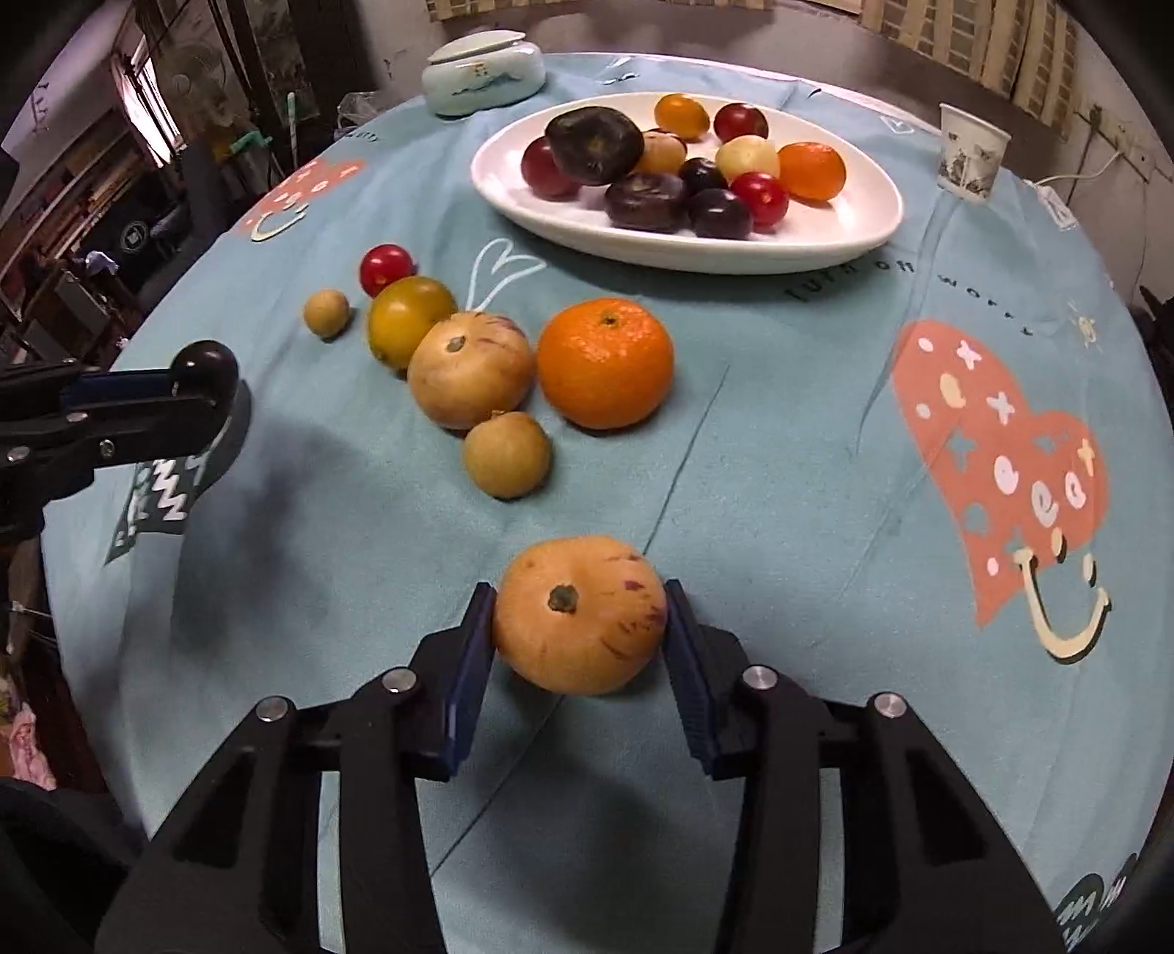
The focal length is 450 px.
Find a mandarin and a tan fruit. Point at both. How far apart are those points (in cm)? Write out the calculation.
Mandarin: at (605, 356), depth ≈ 13.0 cm
Tan fruit: at (507, 448), depth ≈ 13.5 cm
Offset in the image plane ≈ 4.0 cm
Depth offset = 13.5 − 13.0 = 0.5 cm
Total distance = √(offset in the image plane² + depth offset²) = √(4.0² + 0.5²) = 4.0 cm
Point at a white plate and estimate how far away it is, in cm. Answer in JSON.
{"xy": [874, 207], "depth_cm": 17.9}
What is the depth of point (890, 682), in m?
0.107
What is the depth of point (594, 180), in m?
0.188
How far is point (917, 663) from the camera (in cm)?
10.7
